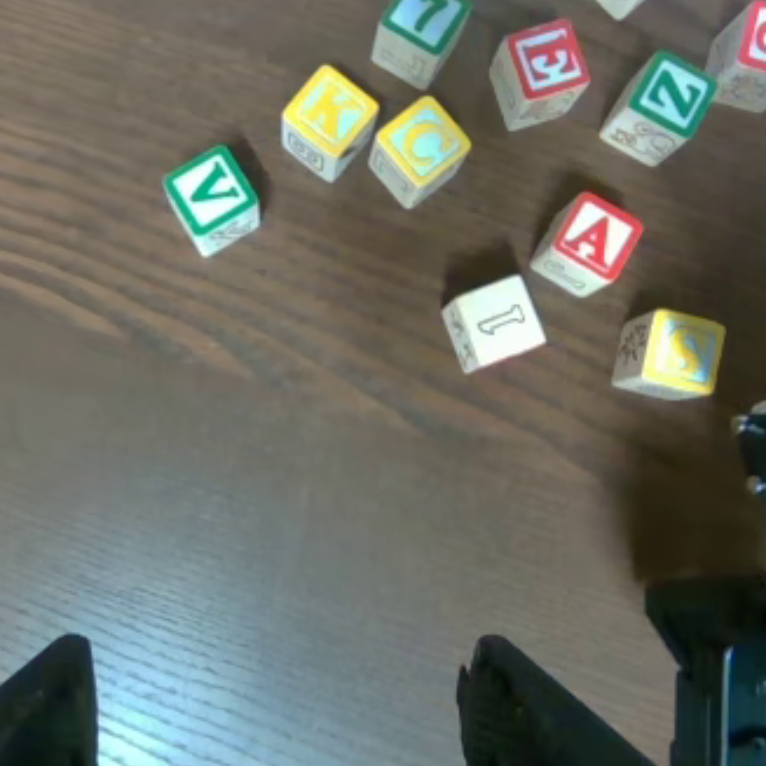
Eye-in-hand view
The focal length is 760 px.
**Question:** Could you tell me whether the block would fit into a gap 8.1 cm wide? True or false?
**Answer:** true

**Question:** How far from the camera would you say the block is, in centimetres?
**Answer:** about 31.1 cm

